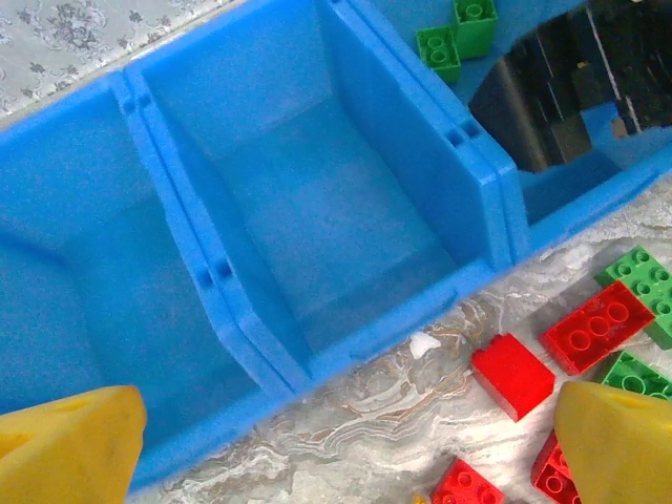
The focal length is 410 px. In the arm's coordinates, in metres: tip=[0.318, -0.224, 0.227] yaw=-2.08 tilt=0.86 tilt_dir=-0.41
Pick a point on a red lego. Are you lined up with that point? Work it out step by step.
Red lego: at (515, 377)
Spot straight below the gripper: (383, 421)
Error right in the image: about 0.083 m
Error up in the image: about 0.025 m
Image right, in the arm's axes = (cos(yaw), sin(yaw)) = (cos(-2.08), sin(-2.08)) = (-0.487, -0.873)
Image up, in the arm's axes = (-sin(yaw), cos(yaw)) = (0.873, -0.487)
Move = error right * image right + error up * image up = 0.083 * (-0.487, -0.873) + 0.025 * (0.873, -0.487) = (-0.019, -0.085) m
New position = tip + move = (0.318, -0.224) + (-0.019, -0.085) = (0.299, -0.309) m
Distance to move = sqrt((-0.019)^2 + (-0.085)^2) = 0.087 m
Lined up (within 0.02 m)? 0.087 >= 0.02, so no
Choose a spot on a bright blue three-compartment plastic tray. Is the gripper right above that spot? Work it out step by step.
Bright blue three-compartment plastic tray: at (183, 205)
Spot straight below the gripper: (383, 421)
Error right in the image: about -0.101 m
Error up in the image: about 0.109 m
Image right, in the arm's axes = (cos(yaw), sin(yaw)) = (cos(-2.08), sin(-2.08)) = (-0.487, -0.873)
Image up, in the arm's axes = (-sin(yaw), cos(yaw)) = (0.873, -0.487)
Move = error right * image right + error up * image up = -0.101 * (-0.487, -0.873) + 0.109 * (0.873, -0.487) = (0.144, 0.035) m
New position = tip + move = (0.318, -0.224) + (0.144, 0.035) = (0.462, -0.189) m
Distance to move = sqrt(0.144^2 + 0.035^2) = 0.148 m
Lined up (within 0.02 m)? 0.148 >= 0.02, so no
